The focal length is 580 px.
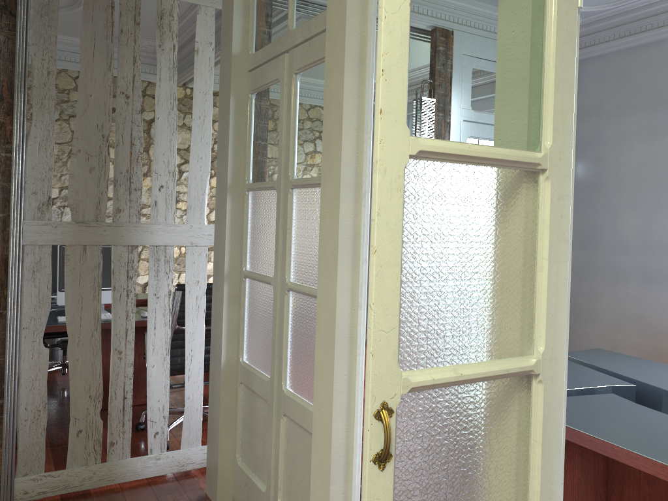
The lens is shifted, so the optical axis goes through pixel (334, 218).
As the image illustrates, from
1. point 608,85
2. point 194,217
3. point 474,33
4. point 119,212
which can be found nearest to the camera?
point 474,33

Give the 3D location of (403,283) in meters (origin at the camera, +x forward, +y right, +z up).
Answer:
(1.05, 0.13, -0.12)

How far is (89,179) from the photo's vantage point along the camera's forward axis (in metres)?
2.95

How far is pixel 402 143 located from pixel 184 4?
3773 mm

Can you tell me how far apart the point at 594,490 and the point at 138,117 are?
2.91 metres

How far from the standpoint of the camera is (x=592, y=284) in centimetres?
446

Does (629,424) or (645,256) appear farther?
(645,256)

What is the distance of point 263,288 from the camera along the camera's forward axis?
2.68 meters

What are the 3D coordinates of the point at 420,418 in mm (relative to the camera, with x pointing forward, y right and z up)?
(1079, 161, -374)

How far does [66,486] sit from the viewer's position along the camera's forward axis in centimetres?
291

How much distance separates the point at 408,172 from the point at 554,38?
48 cm

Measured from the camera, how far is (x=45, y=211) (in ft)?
9.35

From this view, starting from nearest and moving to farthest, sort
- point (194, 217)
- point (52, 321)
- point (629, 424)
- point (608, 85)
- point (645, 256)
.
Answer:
point (629, 424) → point (194, 217) → point (52, 321) → point (645, 256) → point (608, 85)

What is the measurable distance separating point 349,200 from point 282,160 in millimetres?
673

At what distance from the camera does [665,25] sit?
12.9 feet

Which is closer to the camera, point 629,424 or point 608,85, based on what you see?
point 629,424

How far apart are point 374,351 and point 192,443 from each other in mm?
2608

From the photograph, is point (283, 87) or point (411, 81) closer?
point (411, 81)

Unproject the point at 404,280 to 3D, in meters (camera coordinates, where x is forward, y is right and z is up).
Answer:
(1.06, 0.13, -0.11)

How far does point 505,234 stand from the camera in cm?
118

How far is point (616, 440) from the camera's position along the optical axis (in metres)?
2.18

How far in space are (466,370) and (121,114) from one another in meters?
2.48

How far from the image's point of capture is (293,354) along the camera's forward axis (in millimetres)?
2391
